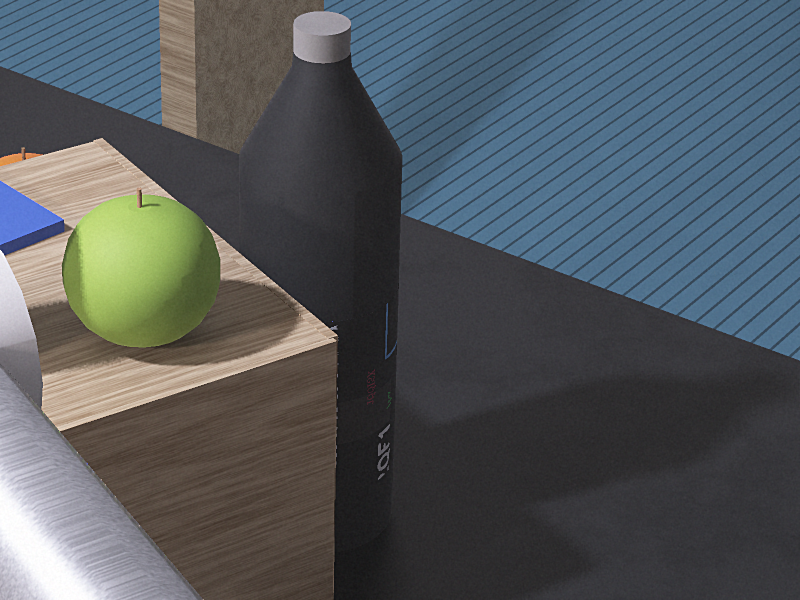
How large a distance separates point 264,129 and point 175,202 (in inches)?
3.46

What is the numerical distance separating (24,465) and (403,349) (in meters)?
0.752

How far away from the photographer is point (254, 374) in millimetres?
1260

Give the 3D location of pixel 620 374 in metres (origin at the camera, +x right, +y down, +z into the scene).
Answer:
(0.141, 0.048, 1.604)

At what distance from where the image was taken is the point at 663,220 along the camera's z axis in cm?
349.7

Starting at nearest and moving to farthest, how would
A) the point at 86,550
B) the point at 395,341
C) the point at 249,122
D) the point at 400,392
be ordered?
the point at 86,550, the point at 395,341, the point at 400,392, the point at 249,122

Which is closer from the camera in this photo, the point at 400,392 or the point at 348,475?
the point at 348,475

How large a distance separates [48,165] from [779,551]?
1.557ft

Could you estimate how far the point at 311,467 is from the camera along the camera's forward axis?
131.3cm

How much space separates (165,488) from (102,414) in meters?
0.063

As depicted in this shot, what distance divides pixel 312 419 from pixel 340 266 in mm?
90

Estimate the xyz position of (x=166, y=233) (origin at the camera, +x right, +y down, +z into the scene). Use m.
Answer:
(-0.115, -0.033, 1.235)

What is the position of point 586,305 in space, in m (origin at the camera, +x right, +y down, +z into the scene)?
(0.124, 0.004, 1.676)

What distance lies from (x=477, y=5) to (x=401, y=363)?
255.0 cm

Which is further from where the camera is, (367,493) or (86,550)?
(367,493)

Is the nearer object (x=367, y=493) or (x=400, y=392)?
(x=367, y=493)

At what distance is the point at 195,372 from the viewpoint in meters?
1.253

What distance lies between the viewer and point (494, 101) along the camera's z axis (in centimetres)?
380.1

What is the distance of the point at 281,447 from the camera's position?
1.294 m

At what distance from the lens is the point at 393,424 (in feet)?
4.692

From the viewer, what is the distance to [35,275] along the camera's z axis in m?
1.331

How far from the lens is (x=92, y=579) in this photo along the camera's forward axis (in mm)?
840

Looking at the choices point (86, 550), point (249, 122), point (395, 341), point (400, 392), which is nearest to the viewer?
point (86, 550)
